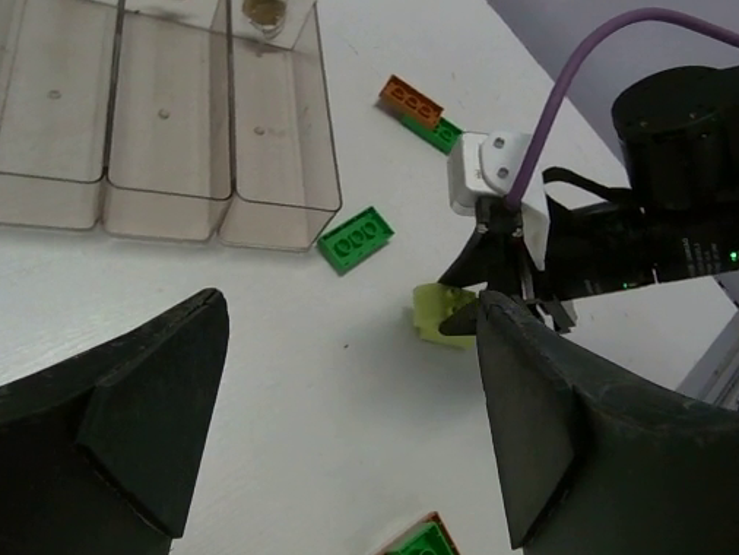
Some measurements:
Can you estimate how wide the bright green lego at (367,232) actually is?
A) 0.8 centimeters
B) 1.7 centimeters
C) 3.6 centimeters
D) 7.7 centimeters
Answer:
C
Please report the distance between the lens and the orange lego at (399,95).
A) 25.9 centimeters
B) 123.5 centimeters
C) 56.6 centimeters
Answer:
C
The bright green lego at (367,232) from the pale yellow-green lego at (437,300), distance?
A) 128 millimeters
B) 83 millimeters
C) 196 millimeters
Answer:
B
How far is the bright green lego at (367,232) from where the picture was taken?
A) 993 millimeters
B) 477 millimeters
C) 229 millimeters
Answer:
B
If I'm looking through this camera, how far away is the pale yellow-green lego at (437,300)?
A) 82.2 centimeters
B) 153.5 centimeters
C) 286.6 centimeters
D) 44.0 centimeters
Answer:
D
